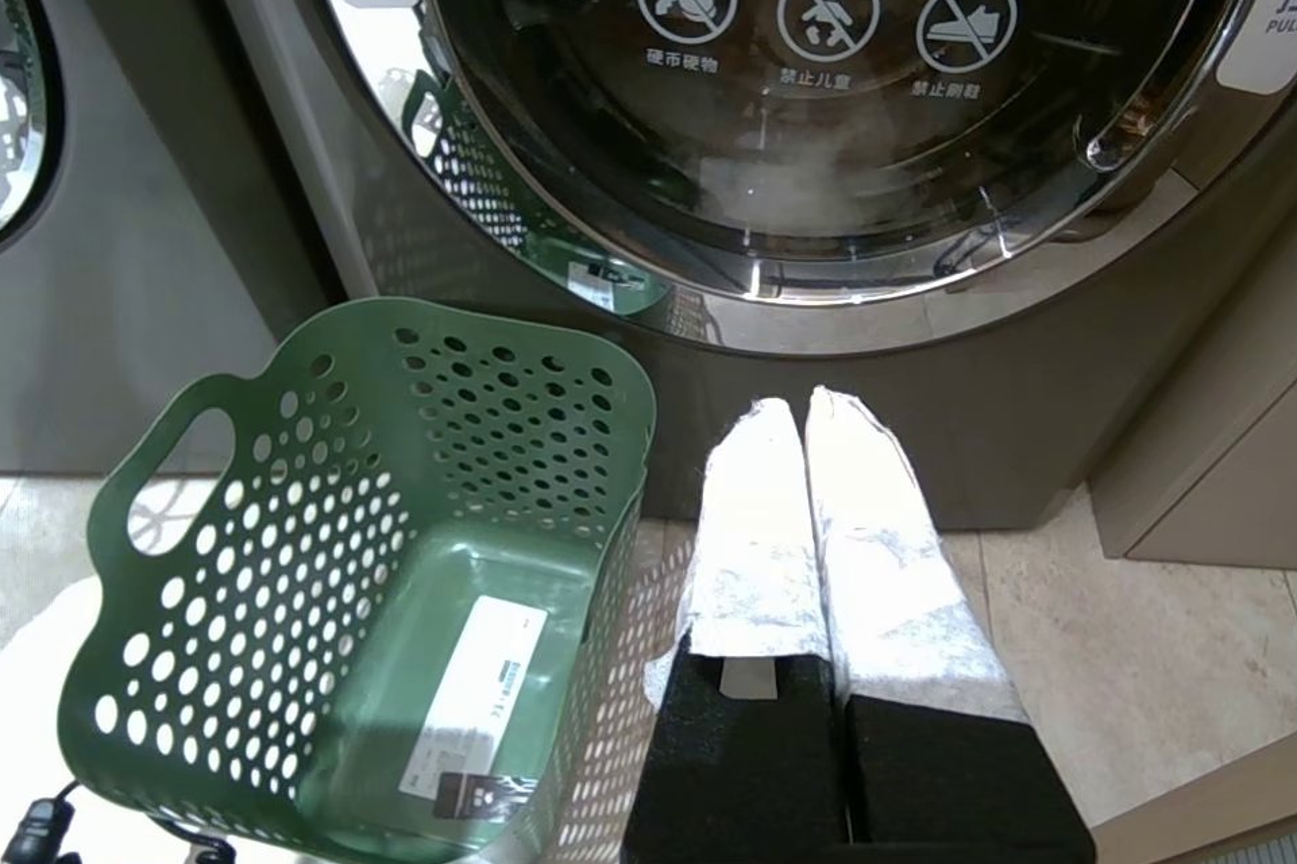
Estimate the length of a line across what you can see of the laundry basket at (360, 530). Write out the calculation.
True size ≈ 43.3 cm
Edge pixels: (298, 853), (405, 299)
Size in pixels = √((405 - 298)² + (853 - 299)²) = 564 px
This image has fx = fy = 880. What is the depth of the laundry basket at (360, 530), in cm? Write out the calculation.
Depth = focal length × true size / size in pixels = 880 × 43.3 / 564 = 67.6 cm
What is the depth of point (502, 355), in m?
0.663
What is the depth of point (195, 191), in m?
0.588
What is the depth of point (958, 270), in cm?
56.9
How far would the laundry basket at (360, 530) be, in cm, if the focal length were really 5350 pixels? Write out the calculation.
Depth = focal length × true size / size in pixels = 5350 × 43.3 / 564 = 410.7 cm
